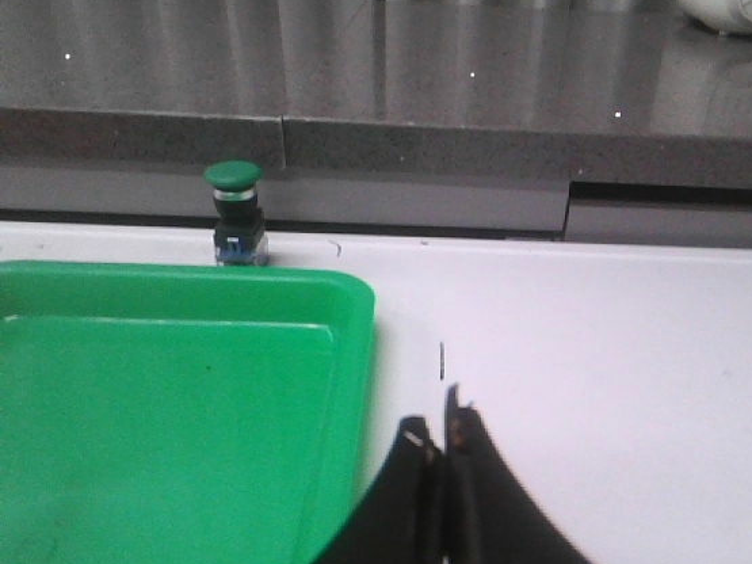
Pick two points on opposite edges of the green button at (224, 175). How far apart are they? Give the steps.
Actual span ≈ 3.7 cm
Edges: (203, 175), (260, 175)
Span in the image = 260 - 203 = 57 px
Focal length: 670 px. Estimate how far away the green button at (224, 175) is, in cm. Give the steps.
Depth = focal length · actual span / span in the image = 670 · 3.7 / 57 = 43.5 cm
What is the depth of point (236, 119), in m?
0.49
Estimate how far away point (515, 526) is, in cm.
7.8
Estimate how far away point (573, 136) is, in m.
0.50
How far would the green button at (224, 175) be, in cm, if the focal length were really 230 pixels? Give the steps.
Depth = focal length · actual span / span in the image = 230 · 3.7 / 57 = 14.9 cm
